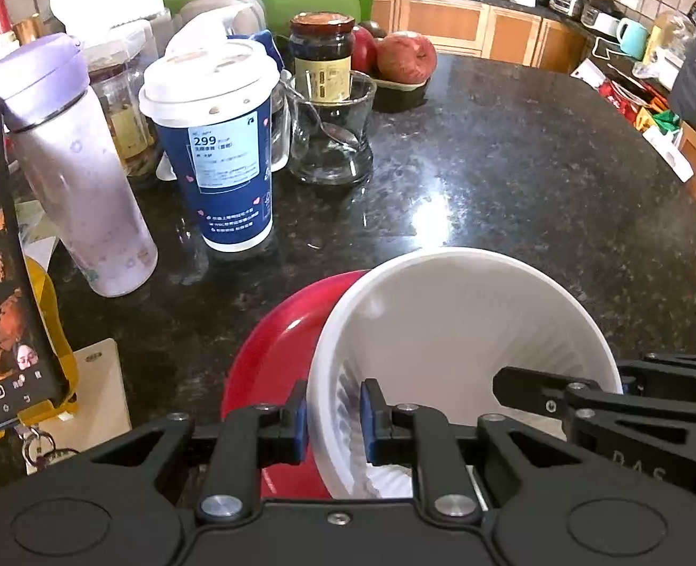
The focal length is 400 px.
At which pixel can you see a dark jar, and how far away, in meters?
(322, 51), 0.353 meters

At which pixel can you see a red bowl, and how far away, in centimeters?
[278, 344], 23.4 centimeters

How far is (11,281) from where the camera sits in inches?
5.56

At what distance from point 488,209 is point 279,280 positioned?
20.9cm

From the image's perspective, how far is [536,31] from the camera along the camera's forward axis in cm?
219.3

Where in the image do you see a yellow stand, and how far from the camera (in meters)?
(51, 327), 0.157 meters

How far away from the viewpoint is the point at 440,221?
0.35m

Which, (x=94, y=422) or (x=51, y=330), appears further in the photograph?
(x=94, y=422)

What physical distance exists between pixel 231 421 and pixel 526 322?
14.1 centimetres

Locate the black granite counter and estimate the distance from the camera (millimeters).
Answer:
(549,189), 390 millimeters

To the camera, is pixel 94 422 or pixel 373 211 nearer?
pixel 94 422

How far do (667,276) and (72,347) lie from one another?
56.3 centimetres

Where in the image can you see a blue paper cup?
[225,147]

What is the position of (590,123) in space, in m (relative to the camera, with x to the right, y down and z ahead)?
(0.399, -0.265, 0.525)

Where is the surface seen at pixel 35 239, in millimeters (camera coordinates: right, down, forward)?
(-307, -46, 300)

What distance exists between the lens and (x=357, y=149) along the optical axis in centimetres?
37.3

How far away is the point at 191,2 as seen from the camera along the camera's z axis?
1.433 feet

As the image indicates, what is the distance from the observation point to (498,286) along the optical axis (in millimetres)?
173

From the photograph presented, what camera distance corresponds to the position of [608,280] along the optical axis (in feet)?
1.03

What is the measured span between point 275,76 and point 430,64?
345mm

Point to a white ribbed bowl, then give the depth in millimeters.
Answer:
(464,333), 185 millimeters

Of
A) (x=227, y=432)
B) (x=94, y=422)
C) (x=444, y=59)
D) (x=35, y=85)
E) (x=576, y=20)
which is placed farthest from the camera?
(x=576, y=20)

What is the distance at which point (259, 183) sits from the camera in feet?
0.91
